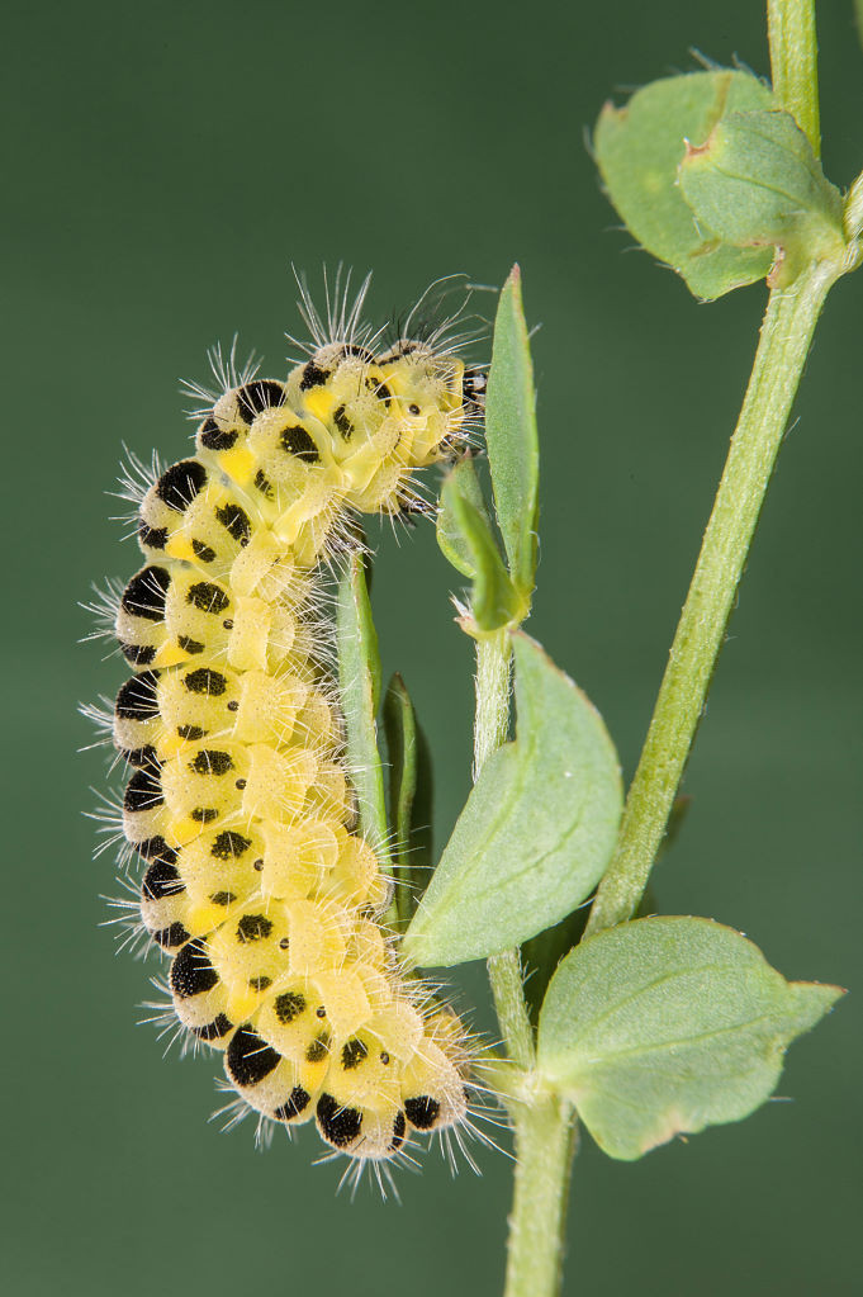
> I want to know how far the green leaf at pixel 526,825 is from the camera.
About 1.5 in from the camera.
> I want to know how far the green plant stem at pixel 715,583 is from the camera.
About 1.5 in from the camera.
